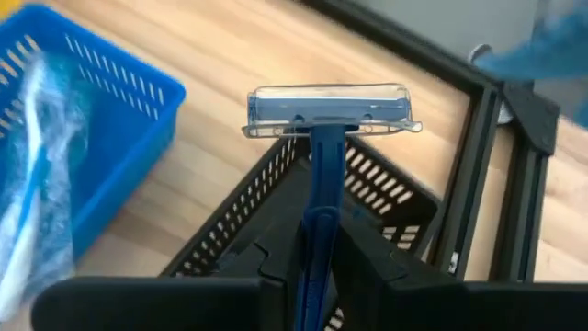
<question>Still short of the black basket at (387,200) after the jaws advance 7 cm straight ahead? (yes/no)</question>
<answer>Yes.</answer>
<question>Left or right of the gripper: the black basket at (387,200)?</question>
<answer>right</answer>
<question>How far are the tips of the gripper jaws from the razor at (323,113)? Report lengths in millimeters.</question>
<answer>47</answer>
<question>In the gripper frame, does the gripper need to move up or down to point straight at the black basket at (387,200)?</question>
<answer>down</answer>
